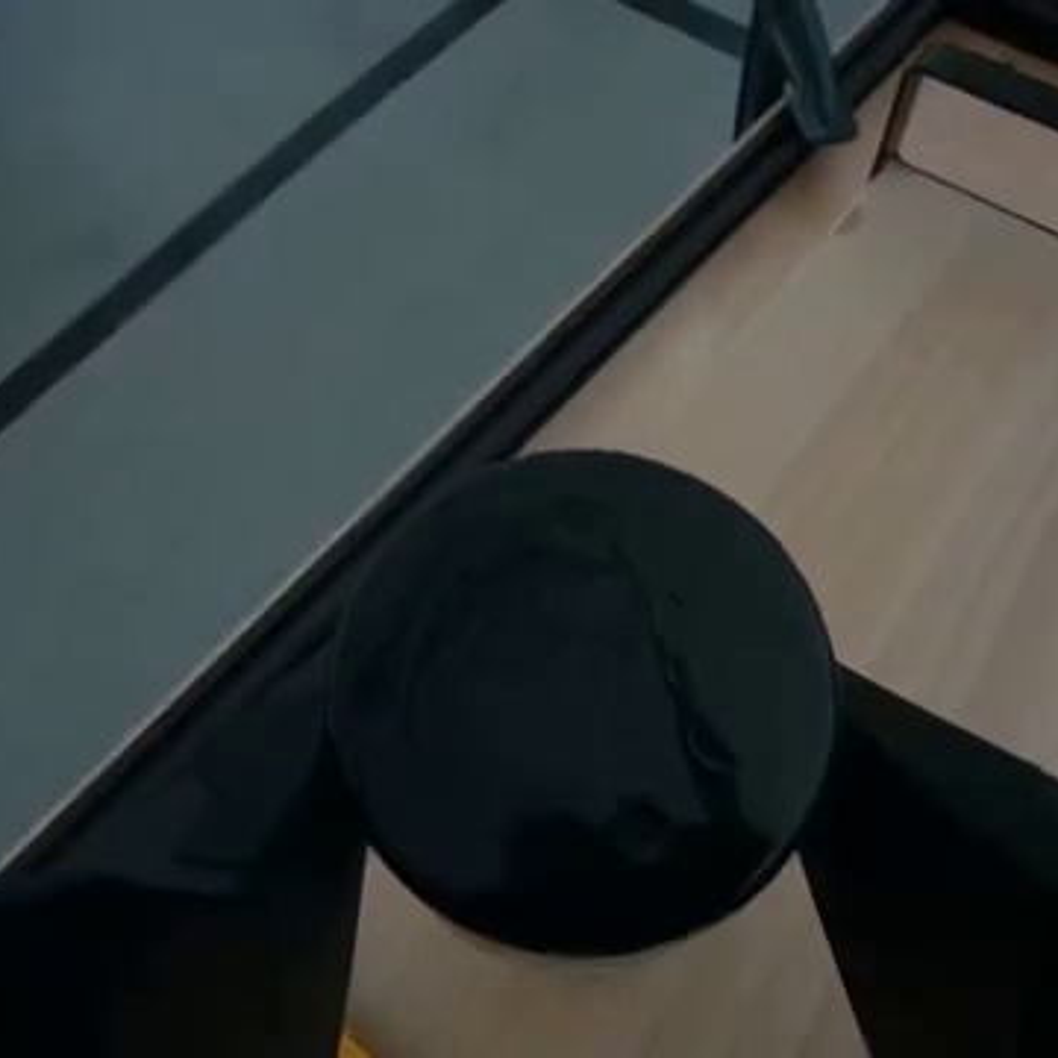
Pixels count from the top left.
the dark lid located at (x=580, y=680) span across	0.04 metres
